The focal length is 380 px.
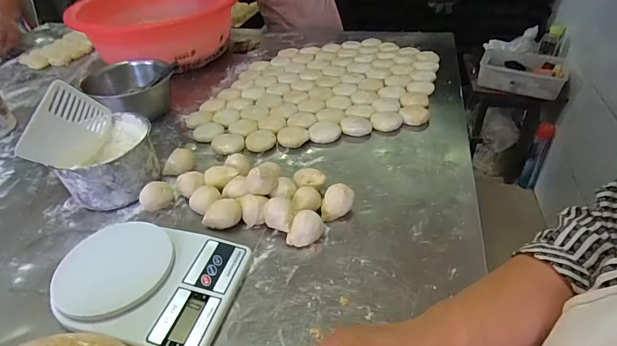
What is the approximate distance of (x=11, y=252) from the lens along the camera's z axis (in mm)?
530

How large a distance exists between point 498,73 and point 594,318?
1393mm

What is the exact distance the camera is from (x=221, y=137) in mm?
699

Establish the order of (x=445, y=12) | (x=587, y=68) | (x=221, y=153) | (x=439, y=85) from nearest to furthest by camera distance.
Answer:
1. (x=221, y=153)
2. (x=439, y=85)
3. (x=587, y=68)
4. (x=445, y=12)

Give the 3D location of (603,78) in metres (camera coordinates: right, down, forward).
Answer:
(1.021, -0.329, 1.315)

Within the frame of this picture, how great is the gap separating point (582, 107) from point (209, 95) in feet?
4.226

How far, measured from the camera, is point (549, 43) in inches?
56.35

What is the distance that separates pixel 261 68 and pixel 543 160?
1213 mm

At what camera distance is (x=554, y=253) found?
31.1cm

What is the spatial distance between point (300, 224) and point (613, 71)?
4.581 feet

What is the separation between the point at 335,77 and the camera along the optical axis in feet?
2.827

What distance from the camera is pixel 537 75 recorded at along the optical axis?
1401 millimetres

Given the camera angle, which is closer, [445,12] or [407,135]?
[407,135]

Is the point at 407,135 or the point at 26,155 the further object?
the point at 407,135

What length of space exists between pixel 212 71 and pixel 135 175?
500 mm

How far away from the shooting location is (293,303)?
44.1 cm

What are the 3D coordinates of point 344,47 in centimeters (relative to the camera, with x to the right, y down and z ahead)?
(9.3, -32.6, 98.3)

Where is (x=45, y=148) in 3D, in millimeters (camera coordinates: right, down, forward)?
(-357, -34, 515)

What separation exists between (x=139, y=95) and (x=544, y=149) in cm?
146.9

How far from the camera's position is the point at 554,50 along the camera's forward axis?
4.672 ft

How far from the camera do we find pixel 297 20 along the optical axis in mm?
1242

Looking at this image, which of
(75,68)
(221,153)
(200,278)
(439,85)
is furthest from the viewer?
(75,68)

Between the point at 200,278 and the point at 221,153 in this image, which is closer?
the point at 200,278
